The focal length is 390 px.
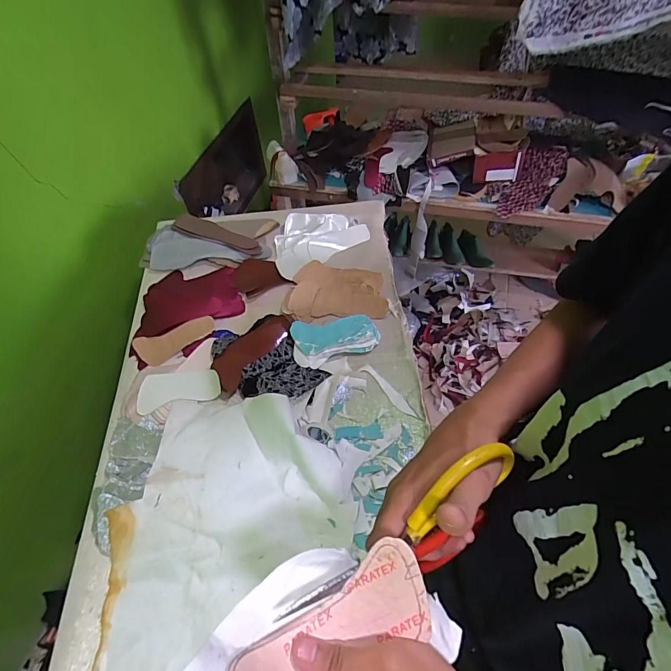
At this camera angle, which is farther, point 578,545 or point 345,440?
point 345,440

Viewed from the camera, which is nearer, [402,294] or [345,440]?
[345,440]

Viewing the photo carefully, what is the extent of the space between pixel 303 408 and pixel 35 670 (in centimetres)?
123.2

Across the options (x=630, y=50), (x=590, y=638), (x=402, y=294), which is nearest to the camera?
(x=590, y=638)

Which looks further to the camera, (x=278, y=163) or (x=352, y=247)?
(x=278, y=163)

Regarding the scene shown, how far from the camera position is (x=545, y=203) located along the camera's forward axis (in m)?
1.207

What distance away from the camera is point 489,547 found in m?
0.318

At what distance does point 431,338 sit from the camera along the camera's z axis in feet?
5.675

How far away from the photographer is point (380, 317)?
0.885 metres

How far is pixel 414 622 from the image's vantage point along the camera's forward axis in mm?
261

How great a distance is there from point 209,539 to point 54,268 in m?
0.829

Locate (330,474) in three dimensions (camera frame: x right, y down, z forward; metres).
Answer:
(-0.008, 0.232, 0.660)

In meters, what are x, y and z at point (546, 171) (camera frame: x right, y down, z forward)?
(0.649, -0.505, 1.212)

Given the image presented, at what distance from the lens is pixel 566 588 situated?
236 millimetres

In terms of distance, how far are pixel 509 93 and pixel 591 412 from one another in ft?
4.340

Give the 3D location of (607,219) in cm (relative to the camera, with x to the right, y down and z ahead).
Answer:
(82.1, -34.9, 119.0)

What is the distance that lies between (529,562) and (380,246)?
2.690 feet

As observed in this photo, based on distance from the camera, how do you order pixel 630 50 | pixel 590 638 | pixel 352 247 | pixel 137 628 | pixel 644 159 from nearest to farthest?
pixel 590 638
pixel 137 628
pixel 352 247
pixel 630 50
pixel 644 159

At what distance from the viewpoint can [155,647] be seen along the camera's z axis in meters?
0.555

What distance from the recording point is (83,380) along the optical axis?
115.2 cm

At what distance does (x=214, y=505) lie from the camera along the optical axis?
0.631m

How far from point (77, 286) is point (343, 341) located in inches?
30.77

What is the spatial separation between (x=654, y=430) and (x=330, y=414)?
23.52 inches
